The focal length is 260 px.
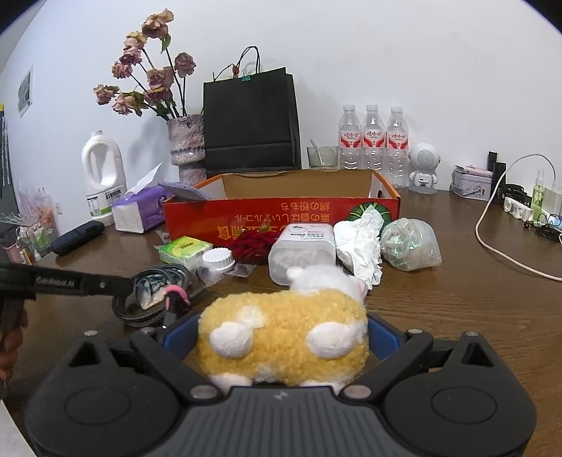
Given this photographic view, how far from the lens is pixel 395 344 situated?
9.5cm

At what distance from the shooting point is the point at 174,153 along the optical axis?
70.3 centimetres

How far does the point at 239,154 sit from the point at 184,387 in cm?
67.5

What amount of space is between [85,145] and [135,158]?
46.9 centimetres

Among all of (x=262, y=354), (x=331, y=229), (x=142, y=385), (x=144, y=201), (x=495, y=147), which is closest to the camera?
(x=142, y=385)

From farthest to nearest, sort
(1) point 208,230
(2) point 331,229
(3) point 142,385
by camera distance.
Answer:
(1) point 208,230
(2) point 331,229
(3) point 142,385

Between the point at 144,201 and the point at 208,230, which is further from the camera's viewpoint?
the point at 144,201

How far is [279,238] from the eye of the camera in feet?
0.890

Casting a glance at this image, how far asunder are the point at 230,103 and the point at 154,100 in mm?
224

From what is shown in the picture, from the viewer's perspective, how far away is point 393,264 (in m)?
0.278

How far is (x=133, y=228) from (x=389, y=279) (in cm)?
45.9

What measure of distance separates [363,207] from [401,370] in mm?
258

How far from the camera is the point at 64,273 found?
0.137 meters

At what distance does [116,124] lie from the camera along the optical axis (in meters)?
0.856

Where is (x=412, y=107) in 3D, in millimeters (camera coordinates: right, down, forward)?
(356, -397, 570)

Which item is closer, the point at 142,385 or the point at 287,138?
the point at 142,385

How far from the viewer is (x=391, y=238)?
0.888ft

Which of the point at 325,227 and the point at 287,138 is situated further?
the point at 287,138

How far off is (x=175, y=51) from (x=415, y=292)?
0.996 metres

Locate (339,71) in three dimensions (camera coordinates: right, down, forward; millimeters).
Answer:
(157, -499, 583)

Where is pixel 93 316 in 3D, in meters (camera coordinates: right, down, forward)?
(-0.216, 0.072, 0.235)

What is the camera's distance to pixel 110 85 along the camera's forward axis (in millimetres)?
772

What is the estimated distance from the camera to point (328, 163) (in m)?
0.683
